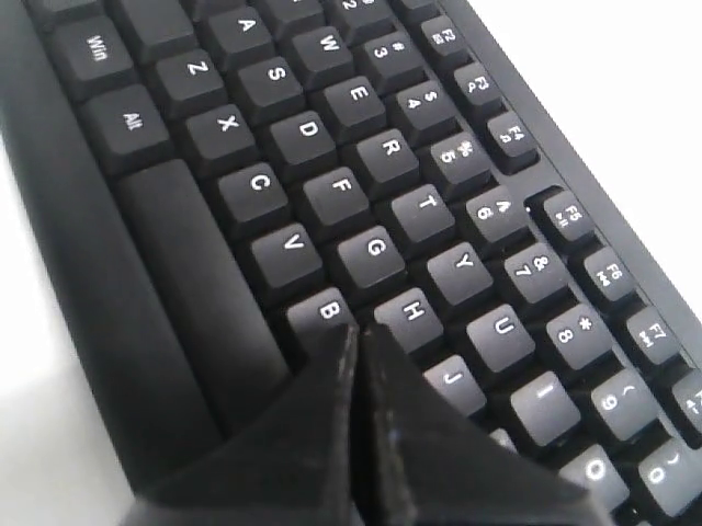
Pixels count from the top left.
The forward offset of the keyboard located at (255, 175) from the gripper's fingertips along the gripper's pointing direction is 3.6 cm.
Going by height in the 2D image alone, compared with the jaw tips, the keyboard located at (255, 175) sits higher.
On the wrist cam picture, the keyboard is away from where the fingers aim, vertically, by 4.0 cm up.
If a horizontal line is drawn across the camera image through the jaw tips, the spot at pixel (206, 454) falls below it.
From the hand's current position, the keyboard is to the left.
